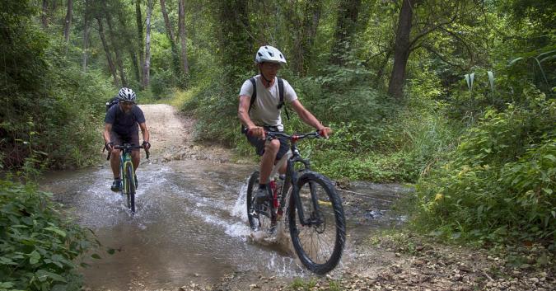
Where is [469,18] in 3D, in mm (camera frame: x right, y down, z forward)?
(5522, -3649, 11461)

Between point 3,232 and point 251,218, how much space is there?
2.95 meters

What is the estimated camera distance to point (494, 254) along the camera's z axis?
3.88 metres

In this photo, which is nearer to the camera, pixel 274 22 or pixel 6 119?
pixel 6 119

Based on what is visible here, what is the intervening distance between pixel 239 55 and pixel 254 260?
375 inches

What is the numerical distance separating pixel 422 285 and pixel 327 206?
111 centimetres

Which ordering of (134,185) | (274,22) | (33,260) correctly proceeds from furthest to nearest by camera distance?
(274,22) > (134,185) > (33,260)

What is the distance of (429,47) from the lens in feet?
40.4

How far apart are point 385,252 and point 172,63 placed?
1153 inches

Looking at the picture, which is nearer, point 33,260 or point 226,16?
point 33,260

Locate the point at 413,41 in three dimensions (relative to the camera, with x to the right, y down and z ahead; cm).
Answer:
(391, -301, 1154)

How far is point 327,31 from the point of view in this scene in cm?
1305

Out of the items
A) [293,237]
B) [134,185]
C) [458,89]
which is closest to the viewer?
[293,237]

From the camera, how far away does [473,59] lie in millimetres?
12094

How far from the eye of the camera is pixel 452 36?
40.9 feet

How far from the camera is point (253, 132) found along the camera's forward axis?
4.01 m

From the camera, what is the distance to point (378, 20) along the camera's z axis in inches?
520

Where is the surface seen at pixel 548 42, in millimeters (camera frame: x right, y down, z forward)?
(4864, -1854, 7172)

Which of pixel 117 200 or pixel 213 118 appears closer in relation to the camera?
pixel 117 200

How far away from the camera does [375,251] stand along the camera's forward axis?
4555 mm

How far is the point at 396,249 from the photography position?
14.8 ft

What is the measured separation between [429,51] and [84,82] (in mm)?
13240

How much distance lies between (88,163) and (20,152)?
5.03ft
